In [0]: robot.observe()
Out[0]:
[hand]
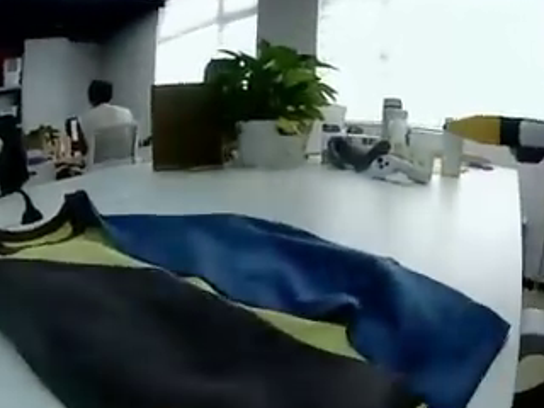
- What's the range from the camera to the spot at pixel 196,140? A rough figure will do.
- 102 cm
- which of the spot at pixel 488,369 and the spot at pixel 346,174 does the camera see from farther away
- the spot at pixel 346,174
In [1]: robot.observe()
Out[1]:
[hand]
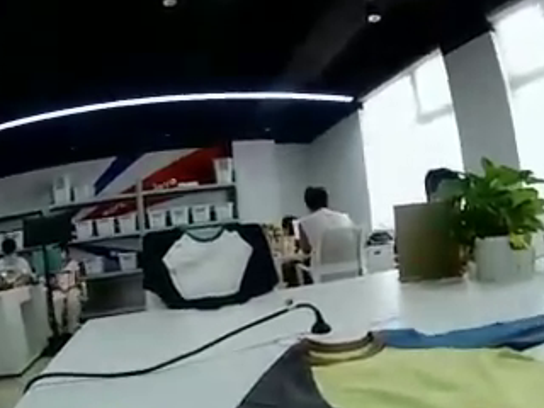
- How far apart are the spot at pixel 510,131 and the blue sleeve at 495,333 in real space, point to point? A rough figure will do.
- 259 cm
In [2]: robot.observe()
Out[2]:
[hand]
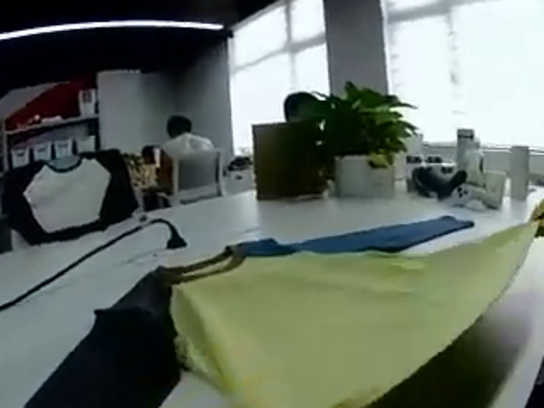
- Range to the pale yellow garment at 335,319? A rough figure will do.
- 29 cm
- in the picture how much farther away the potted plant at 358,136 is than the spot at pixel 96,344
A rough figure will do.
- 75 cm
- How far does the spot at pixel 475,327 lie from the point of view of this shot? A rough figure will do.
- 26 cm
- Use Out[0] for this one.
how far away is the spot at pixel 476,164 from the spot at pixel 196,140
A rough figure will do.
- 117 cm
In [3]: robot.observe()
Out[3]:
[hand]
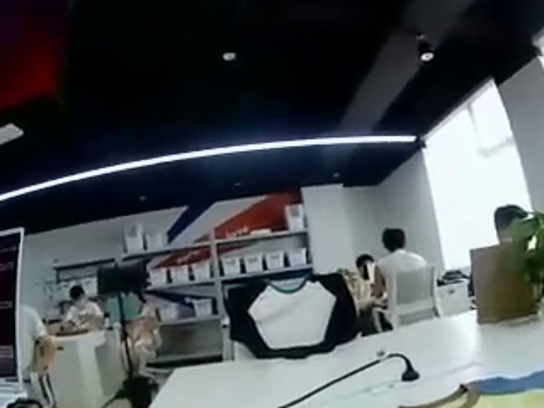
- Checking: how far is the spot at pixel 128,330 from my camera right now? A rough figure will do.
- 381 cm
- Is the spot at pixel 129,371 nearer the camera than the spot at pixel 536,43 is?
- no
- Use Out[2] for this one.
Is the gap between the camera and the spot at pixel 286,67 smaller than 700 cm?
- yes
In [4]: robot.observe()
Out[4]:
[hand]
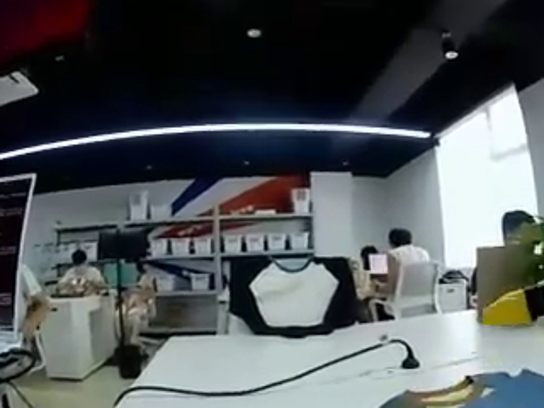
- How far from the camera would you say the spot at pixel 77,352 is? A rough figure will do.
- 276 cm
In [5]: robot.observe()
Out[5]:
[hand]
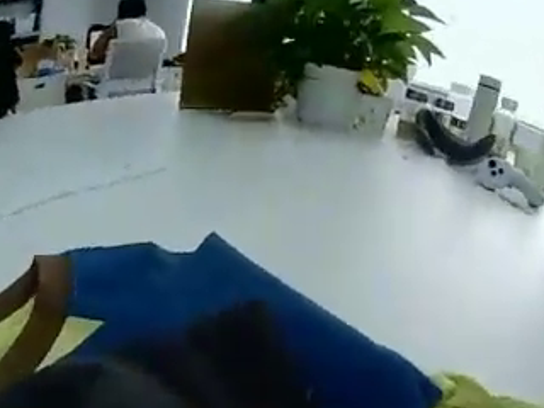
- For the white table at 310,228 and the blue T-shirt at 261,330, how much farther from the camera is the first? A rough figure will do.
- 13 cm
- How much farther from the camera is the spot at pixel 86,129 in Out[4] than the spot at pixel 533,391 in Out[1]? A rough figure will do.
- 367 cm
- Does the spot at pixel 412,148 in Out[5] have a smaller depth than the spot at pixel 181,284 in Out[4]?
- yes
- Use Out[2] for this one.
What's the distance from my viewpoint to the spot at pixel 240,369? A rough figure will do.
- 22 cm
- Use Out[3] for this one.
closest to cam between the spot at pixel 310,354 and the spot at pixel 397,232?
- the spot at pixel 310,354
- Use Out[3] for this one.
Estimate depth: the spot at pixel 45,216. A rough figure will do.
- 519 cm
